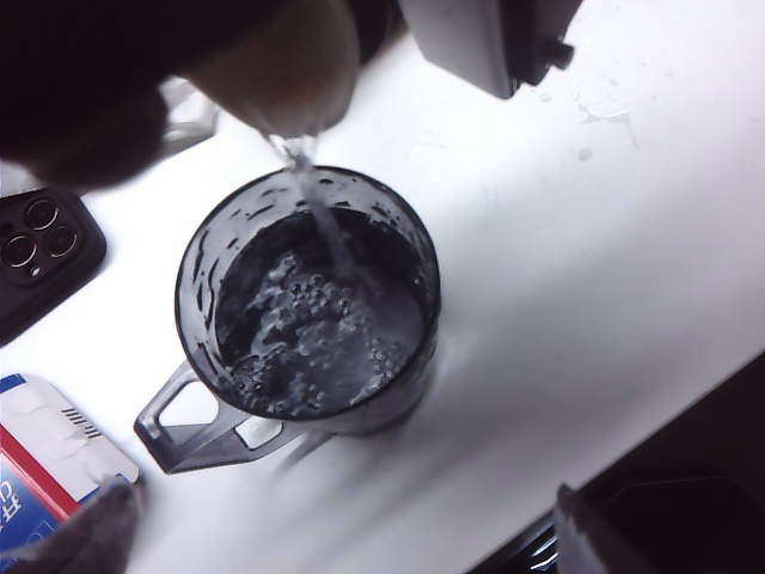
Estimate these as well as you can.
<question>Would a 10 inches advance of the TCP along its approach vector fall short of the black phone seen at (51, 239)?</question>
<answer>no</answer>
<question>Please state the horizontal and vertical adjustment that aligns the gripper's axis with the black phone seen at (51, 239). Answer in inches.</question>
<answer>left: 6.1 inches, down: 1.1 inches</answer>
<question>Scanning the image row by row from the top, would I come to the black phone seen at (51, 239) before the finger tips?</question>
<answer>yes</answer>
